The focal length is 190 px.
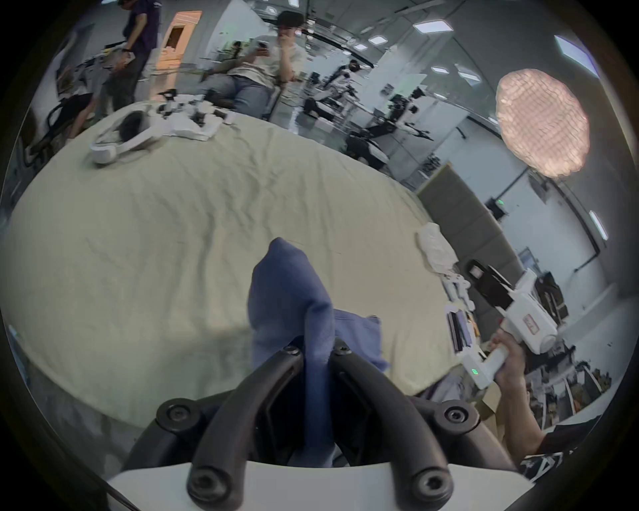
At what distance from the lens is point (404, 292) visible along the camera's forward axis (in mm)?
534

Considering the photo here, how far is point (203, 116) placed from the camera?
1.599 feet

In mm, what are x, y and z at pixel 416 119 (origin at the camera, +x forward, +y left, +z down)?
(2637, -1804, -2567)

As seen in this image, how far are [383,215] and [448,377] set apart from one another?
673 mm

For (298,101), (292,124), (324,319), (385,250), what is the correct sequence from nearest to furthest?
(324,319)
(385,250)
(292,124)
(298,101)

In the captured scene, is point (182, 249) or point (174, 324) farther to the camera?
point (182, 249)

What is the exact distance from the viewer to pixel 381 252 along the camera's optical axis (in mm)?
587

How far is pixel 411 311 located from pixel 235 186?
59.9 centimetres

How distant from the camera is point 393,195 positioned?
3.205ft

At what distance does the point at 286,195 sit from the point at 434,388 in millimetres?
739

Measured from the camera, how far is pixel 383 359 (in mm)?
360

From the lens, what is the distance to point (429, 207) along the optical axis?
115.1 centimetres

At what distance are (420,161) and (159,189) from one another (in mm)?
3150

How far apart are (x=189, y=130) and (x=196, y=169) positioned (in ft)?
0.72

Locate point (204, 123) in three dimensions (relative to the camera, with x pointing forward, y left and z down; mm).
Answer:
(497, 429, -491)

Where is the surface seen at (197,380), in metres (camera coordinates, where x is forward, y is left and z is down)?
(0.188, 0.170, 0.172)

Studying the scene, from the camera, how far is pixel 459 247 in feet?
3.01

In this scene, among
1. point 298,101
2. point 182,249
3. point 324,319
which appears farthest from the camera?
point 298,101

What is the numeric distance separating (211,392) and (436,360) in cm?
57.4

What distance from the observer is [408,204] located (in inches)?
41.02

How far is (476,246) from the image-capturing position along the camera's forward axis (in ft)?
2.67

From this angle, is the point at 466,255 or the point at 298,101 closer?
the point at 466,255

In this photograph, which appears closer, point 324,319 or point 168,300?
point 324,319
